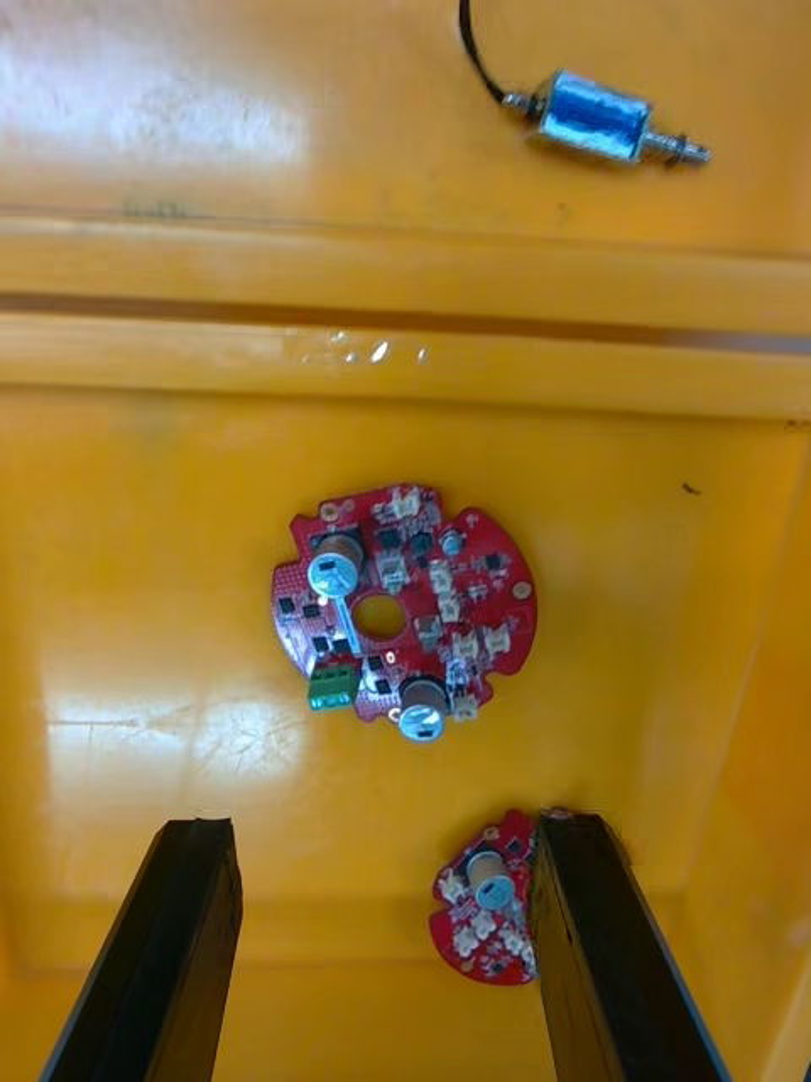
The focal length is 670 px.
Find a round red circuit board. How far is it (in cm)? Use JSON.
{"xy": [465, 599], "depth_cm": 22.5}
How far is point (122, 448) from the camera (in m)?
0.21
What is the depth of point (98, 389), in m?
0.20
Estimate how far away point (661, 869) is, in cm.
29.5
